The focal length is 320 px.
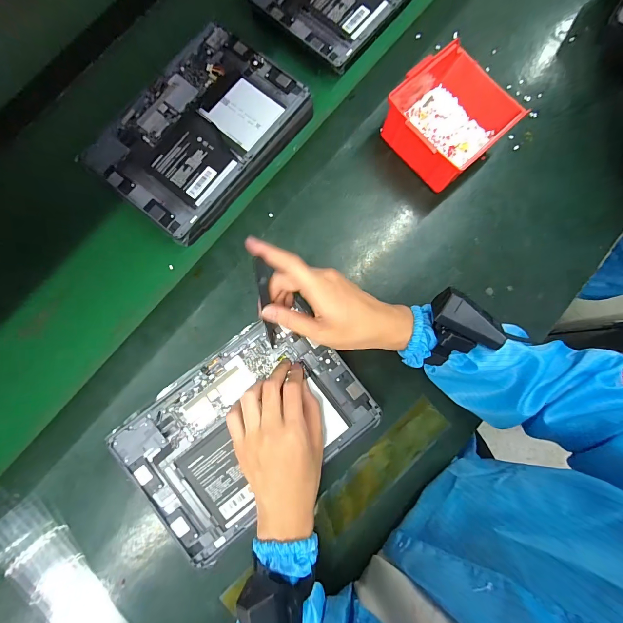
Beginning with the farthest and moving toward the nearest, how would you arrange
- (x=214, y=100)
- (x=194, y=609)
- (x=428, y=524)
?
(x=214, y=100)
(x=194, y=609)
(x=428, y=524)

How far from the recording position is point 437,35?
0.45 meters

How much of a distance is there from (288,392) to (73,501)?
296 mm

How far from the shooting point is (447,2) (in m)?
0.45

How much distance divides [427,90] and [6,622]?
2.676ft

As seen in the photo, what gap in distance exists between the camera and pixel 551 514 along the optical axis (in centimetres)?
24.6

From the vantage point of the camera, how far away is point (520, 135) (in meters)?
0.43

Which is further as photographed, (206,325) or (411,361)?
(206,325)

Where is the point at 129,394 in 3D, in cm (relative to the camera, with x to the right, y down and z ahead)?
(-21.2, 9.6, 37.3)

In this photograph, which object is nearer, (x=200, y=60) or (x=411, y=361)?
(x=411, y=361)

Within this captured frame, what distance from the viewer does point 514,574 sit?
0.720 ft

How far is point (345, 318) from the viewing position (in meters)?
0.30

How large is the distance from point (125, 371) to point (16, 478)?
17.0cm

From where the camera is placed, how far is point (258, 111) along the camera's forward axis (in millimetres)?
411

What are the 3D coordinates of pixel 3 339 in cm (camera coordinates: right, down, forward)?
(-38.3, 3.5, 39.8)

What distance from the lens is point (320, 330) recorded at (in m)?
0.30

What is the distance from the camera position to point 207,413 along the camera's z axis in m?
0.35

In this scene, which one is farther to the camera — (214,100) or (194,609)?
(214,100)

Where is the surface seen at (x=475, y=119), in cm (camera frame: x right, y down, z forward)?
(21.5, -25.3, 42.1)

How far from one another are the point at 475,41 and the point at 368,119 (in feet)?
0.67

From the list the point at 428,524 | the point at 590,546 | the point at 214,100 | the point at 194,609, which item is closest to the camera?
the point at 590,546

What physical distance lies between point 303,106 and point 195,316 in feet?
0.99

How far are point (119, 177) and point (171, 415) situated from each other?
0.965 feet
